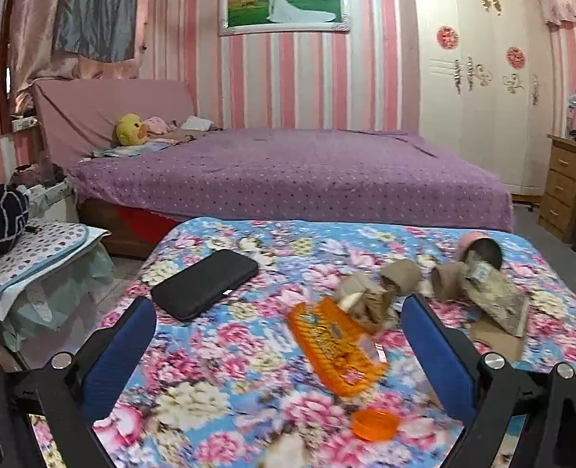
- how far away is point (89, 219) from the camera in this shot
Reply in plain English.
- The depth at point (89, 219) is 126.3 cm.
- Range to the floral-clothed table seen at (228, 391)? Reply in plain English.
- The range from the camera to the floral-clothed table seen at (228, 391) is 24.8 cm.
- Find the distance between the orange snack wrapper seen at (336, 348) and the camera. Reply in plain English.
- The camera is separated from the orange snack wrapper seen at (336, 348) by 28.2 cm.
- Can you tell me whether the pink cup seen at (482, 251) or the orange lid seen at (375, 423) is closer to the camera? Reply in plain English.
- The pink cup seen at (482, 251) and the orange lid seen at (375, 423) differ in depth, and the closer of them is the orange lid.
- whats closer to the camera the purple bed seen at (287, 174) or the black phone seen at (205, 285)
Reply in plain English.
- In the depth comparison of the purple bed seen at (287, 174) and the black phone seen at (205, 285), the closer one is the black phone.
